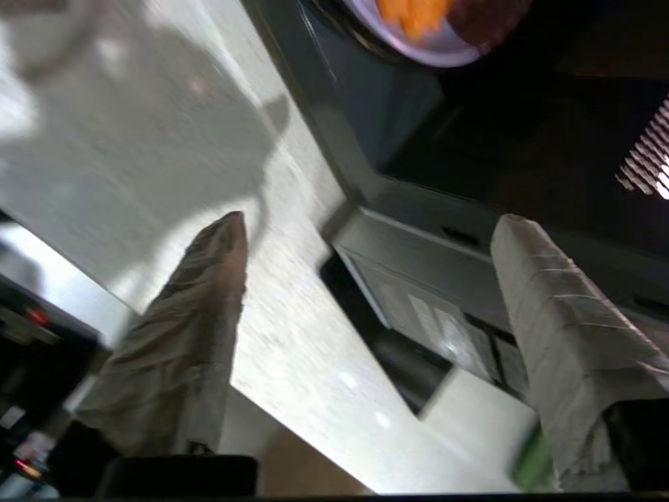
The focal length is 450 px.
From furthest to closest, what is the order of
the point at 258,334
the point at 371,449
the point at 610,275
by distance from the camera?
the point at 371,449 → the point at 258,334 → the point at 610,275

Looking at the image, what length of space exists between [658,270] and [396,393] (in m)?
0.313

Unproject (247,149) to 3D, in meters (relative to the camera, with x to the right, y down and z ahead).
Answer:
(-0.051, -0.059, 0.265)

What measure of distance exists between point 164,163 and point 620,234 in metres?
0.219

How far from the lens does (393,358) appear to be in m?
0.426

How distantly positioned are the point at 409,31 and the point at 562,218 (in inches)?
4.33

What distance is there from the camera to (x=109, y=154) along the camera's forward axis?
0.719 feet

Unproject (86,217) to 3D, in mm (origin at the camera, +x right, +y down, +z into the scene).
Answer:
(-123, -17, 222)

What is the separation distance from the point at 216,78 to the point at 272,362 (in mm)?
197

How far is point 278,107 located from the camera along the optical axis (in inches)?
10.61

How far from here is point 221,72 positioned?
242 millimetres

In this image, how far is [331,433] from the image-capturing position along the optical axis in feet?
1.335

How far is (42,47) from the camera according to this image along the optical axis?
0.624 feet

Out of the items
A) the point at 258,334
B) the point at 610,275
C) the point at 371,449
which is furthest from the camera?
the point at 371,449

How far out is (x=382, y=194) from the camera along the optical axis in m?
0.270

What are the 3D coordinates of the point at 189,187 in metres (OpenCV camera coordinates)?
(-0.081, -0.035, 0.250)

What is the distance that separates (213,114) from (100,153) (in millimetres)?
62

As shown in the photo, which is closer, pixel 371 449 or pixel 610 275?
pixel 610 275

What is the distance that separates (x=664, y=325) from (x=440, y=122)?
0.154 metres

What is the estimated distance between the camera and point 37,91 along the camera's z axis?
0.194 meters

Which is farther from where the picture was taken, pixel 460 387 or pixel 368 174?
pixel 460 387

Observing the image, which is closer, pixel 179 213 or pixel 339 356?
pixel 179 213

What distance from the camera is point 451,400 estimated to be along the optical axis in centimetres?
53.8
